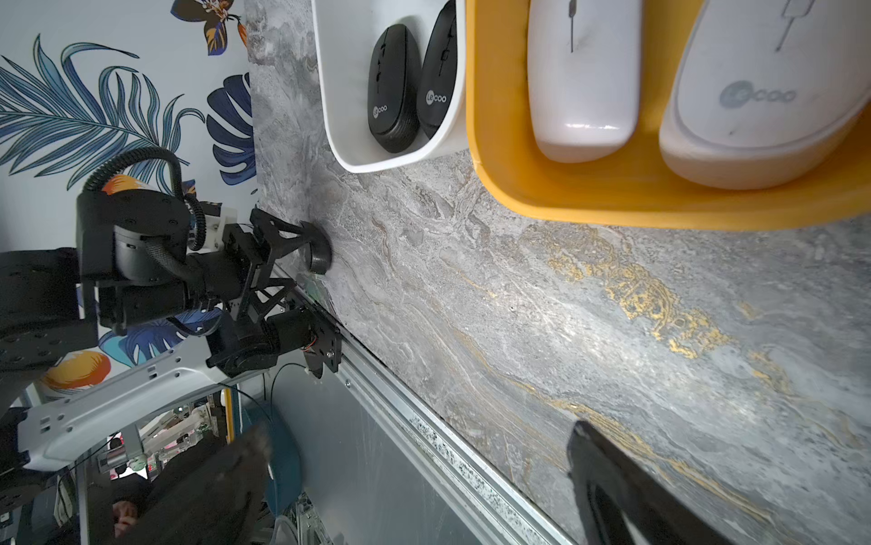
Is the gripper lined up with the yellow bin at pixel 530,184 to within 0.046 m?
No

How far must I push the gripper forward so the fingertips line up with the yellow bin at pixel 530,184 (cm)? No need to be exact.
~11 cm

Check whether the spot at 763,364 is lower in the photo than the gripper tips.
No

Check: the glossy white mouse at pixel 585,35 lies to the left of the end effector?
No

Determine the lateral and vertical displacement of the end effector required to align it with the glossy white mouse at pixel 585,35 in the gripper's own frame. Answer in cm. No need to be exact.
8 cm to the right, 12 cm up

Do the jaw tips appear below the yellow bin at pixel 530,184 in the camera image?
Yes

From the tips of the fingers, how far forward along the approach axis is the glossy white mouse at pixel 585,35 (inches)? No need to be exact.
~5 in

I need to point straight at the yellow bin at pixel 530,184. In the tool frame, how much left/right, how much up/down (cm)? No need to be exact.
6 cm to the right, 5 cm up

